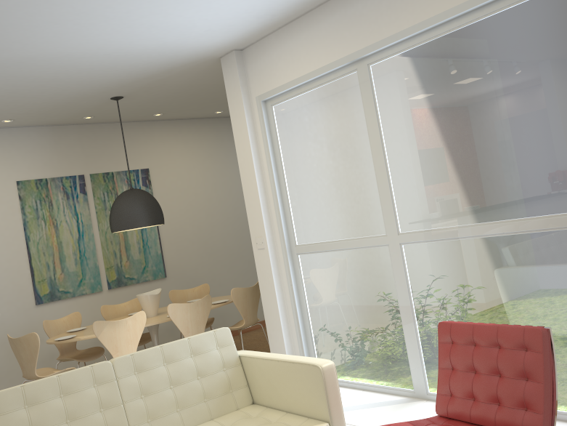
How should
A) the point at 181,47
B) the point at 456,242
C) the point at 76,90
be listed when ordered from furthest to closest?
the point at 76,90 → the point at 181,47 → the point at 456,242

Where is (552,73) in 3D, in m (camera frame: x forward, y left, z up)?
(3.76, -1.59, 0.82)

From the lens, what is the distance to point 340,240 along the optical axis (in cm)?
544

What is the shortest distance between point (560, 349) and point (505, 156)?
4.06ft

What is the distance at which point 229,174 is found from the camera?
9583 millimetres

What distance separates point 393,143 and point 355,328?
1.64 metres

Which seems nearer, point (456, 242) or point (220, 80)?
point (456, 242)

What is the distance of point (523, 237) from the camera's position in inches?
160

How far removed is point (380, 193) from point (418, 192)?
1.22 ft

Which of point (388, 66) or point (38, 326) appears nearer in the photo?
point (388, 66)

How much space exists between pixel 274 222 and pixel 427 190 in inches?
72.8

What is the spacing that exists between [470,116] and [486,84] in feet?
0.79

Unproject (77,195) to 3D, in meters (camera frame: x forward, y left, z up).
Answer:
(8.18, 2.61, 0.23)

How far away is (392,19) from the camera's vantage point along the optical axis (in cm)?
459

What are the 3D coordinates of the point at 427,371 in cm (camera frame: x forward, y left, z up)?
(487, -108, -119)

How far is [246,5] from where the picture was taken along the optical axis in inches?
193

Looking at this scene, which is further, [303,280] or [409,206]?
[303,280]

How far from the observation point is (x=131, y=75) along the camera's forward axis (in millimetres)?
6361

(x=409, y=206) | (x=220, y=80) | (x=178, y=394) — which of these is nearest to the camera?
(x=178, y=394)

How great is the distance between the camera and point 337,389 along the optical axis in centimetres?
346

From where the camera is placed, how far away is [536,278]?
4.03m

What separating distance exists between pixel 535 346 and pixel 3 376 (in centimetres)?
635

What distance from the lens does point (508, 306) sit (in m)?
4.23
